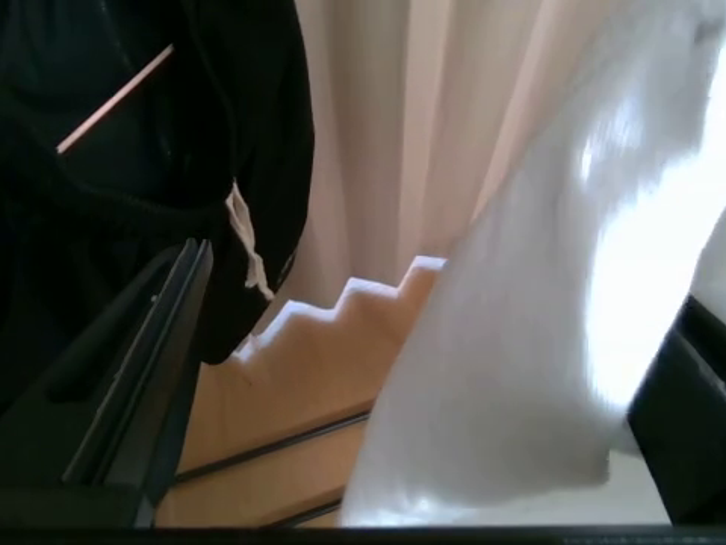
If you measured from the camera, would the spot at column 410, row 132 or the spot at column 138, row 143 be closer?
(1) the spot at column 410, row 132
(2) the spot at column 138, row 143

(2)

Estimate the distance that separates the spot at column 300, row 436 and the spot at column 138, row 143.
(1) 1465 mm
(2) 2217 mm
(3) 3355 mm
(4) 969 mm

(4)

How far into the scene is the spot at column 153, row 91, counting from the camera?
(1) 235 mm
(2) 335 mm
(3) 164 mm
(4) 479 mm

(2)

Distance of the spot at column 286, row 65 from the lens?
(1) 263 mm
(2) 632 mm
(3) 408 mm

(3)

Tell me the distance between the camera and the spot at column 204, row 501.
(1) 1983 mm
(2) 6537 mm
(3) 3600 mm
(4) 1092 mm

(4)

